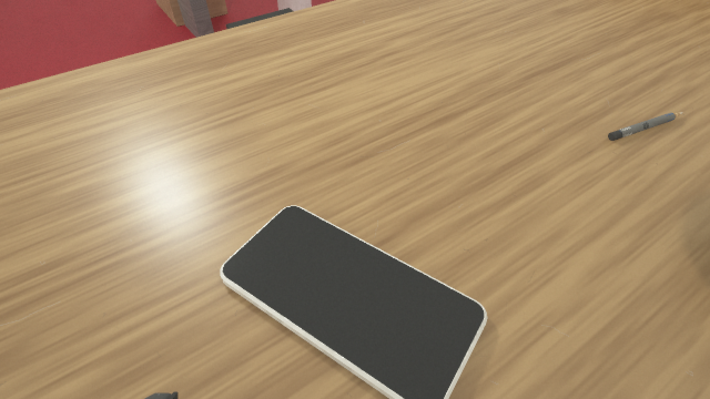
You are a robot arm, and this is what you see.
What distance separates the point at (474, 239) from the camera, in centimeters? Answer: 27.6
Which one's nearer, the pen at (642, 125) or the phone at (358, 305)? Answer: phone
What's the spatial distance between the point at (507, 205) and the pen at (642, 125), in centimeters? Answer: 16.0
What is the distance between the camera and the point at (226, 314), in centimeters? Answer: 24.0
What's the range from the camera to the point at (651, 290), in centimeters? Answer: 24.9
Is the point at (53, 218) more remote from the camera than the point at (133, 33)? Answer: no
